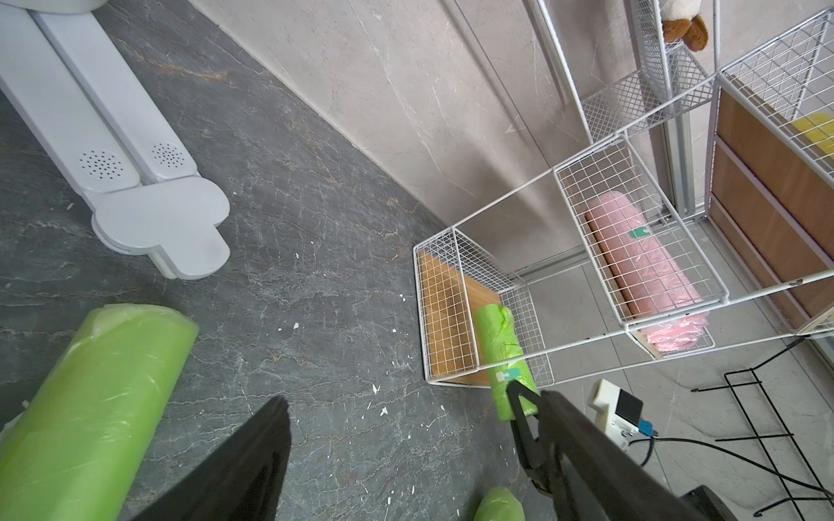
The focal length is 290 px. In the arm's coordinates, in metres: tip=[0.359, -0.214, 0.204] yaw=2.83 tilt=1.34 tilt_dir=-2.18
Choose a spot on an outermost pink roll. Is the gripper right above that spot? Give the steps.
Outermost pink roll: pixel (653, 283)
Where the gripper would land: (189, 469)
Gap right in the image ≈ 0.234 m
Gap up in the image ≈ 0.132 m
Image right, in the arm's axes = (cos(yaw), sin(yaw)) = (cos(2.83), sin(2.83)) = (-0.952, 0.307)
Image up, in the arm's axes = (-sin(yaw), cos(yaw)) = (-0.307, -0.952)
Move = gap right × image right + gap up × image up = 0.234 × (-0.952, 0.307) + 0.132 × (-0.307, -0.952) = (-0.263, -0.054) m
Goal = tip + move = (0.359, -0.214) + (-0.263, -0.054) = (0.096, -0.268) m
Length of the move = √((-0.263)² + (-0.054)²) = 0.268 m
Lined up (within 0.02 m)? 0.268 ≥ 0.02, so no
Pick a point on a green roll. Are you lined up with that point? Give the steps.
Green roll: pixel (74, 447)
Where the gripper would land: (189, 469)
Gap right in the image ≈ -0.062 m
Gap up in the image ≈ 0.000 m
Image right, in the arm's axes = (cos(yaw), sin(yaw)) = (cos(2.83), sin(2.83)) = (-0.952, 0.307)
Image up, in the arm's axes = (-sin(yaw), cos(yaw)) = (-0.307, -0.952)
Move = gap right × image right + gap up × image up = -0.062 × (-0.952, 0.307) + 0.000 × (-0.307, -0.952) = (0.059, -0.019) m
Goal = tip + move = (0.359, -0.214) + (0.059, -0.019) = (0.418, -0.233) m
Length of the move = √(0.059² + (-0.019)²) = 0.062 m
Lined up (within 0.02 m)? 0.062 ≥ 0.02, so no
